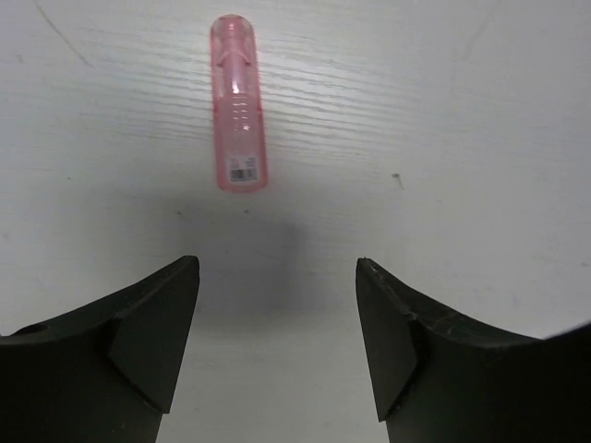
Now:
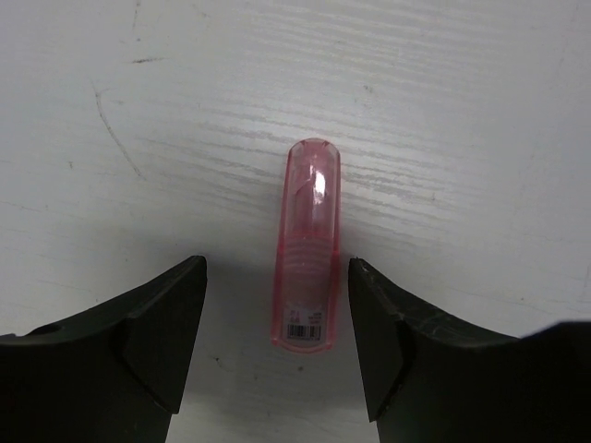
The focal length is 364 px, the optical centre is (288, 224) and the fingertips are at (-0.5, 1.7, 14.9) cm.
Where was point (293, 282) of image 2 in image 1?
[229, 136]
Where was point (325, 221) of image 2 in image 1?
[248, 84]
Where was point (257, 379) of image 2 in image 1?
[214, 225]
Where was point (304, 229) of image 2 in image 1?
[232, 93]
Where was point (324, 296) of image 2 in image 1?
[255, 144]
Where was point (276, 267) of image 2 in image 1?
[214, 127]
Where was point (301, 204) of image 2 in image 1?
[227, 73]
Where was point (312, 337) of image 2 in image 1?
[250, 177]
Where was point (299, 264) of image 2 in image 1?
[232, 121]
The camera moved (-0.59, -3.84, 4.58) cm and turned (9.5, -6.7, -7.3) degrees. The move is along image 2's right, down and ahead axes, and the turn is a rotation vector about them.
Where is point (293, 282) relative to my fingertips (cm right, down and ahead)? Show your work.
Match in image 1: (229, 136)
Lens distortion: small
Without the rotation = (229, 136) rotated by (-9.5, 6.7, 7.3) degrees = (280, 195)
Disparity in y = 195 - 282 = -87 px
Pixels from centre = 195 - 224 = -29 px
Depth = (focal length · move down - pixels from centre · move ahead) / disparity = (364 · (-3.84) - (-29) · 4.58) / (-87) = (-1397.76 - (-132.82)) / (-87) = -1264.94 / (-87) = 14.5 cm
Right of the camera = (x - centre x) · depth / focal length = (293 - 288) · 14.5 / 364 = 0.2 cm
Down from the camera = (y - centre y) · depth / focal length = (282 - 224) · 14.5 / 364 = 2.3 cm
From the fingertips = (right, down, depth) - fingertips = (0.2, 2.3, 14.5) - (-0.5, 1.7, 14.9) = (0.7, 0.6, -0.4) cm
Would closing now pinch that exact spot? yes
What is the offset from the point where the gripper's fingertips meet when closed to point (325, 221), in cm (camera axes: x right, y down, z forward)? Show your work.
Match in image 1: (248, 84)
Lens distortion: small
Without the rotation = (248, 84) rotated by (-9.5, 6.7, 7.3) degrees = (305, 149)
Disparity in y = 149 - 221 = -72 px
Pixels from centre = 149 - 224 = -75 px
Depth = (focal length · move down - pixels from centre · move ahead) / disparity = (364 · (-3.84) - (-75) · 4.58) / (-72) = (-1397.76 - (-343.5)) / (-72) = -1054.26 / (-72) = 14.6 cm
Right of the camera = (x - centre x) · depth / focal length = (325 - 288) · 14.6 / 364 = 1.5 cm
Down from the camera = (y - centre y) · depth / focal length = (221 - 224) · 14.6 / 364 = -0.1 cm
From the fingertips = (right, down, depth) - fingertips = (1.5, -0.1, 14.6) - (-0.5, 1.7, 14.9) = (2.0, -1.8, -0.3) cm
Would closing now pinch that exact spot? maybe
